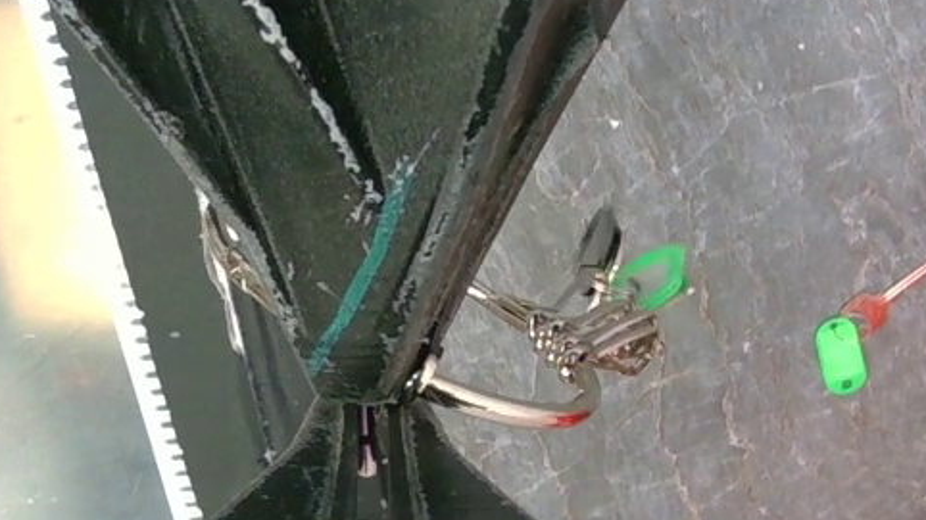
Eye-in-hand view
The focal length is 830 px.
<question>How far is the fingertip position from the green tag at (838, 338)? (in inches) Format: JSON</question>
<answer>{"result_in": 15.5}</answer>
